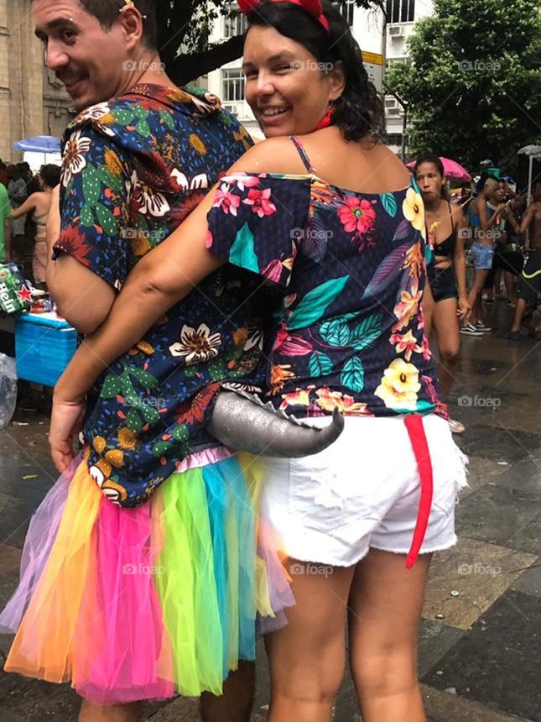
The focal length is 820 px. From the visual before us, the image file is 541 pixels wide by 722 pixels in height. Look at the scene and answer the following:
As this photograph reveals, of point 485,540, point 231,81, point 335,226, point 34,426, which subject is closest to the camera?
point 335,226

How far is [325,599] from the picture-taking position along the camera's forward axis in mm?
1595

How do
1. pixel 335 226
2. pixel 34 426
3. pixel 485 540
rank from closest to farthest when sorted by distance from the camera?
pixel 335 226
pixel 485 540
pixel 34 426

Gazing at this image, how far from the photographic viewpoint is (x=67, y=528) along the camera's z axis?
1.68 metres

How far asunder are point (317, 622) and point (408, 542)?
9.5 inches

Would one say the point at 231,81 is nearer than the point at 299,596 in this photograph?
No

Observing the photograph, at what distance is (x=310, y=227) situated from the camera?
150 centimetres

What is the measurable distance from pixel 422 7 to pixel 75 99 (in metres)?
38.9

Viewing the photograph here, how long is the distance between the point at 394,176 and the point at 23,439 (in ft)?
14.2

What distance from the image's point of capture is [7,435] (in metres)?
5.53

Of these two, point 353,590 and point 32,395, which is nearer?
point 353,590

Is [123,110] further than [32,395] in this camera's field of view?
No

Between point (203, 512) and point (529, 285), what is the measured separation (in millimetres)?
8878

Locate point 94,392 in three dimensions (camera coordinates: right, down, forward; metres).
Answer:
(-0.36, 0.06, 1.67)

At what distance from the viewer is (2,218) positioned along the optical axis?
7416 mm

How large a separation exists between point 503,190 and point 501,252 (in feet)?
5.41

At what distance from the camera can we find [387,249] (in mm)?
1580

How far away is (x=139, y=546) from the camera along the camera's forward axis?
162 cm

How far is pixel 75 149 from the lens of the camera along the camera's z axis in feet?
4.97

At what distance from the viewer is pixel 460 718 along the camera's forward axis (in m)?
2.50

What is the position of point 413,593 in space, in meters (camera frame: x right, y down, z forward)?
(0.30, 0.48, 1.69)

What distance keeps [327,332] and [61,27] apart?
0.78 meters

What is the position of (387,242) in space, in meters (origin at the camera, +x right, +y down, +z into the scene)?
(0.23, -0.23, 1.58)
